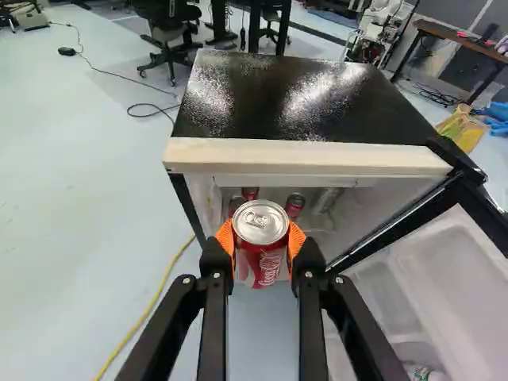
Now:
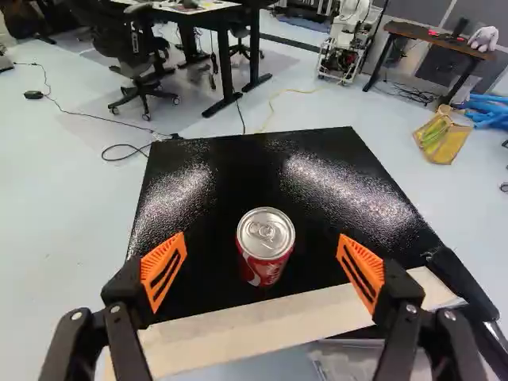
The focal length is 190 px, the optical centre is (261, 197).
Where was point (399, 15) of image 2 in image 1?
[429, 15]
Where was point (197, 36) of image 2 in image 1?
[227, 15]
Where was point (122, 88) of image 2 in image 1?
[151, 54]
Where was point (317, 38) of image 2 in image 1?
[345, 32]
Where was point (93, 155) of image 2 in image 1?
[119, 109]
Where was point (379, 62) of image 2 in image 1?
[405, 59]
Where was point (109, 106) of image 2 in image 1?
[138, 68]
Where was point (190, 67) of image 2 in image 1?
[217, 44]
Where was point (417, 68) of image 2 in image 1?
[442, 70]
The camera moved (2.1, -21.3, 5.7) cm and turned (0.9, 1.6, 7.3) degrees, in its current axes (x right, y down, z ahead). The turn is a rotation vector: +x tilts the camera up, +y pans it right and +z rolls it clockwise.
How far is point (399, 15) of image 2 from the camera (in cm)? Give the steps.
In image 1: (429, 15)
Lens distortion: too large to triangulate
Depth ≈ 219.2 cm
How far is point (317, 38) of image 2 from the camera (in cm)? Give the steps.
In image 1: (345, 32)
Lens distortion: small
Corrected for the turn = (345, 32) rotated by (-0.9, -1.6, -7.3) degrees = (317, 30)
Parallax in y = 30 - 38 = -8 px, too small to triangulate
Depth ≈ 355.5 cm
